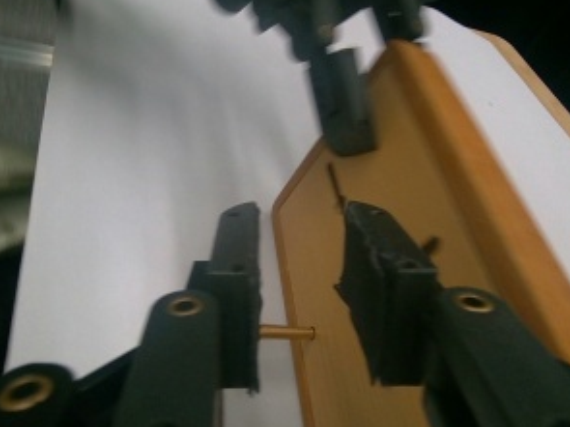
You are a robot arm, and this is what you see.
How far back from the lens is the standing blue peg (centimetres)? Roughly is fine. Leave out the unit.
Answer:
not visible
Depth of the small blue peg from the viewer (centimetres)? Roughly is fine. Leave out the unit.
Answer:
small blue peg not visible
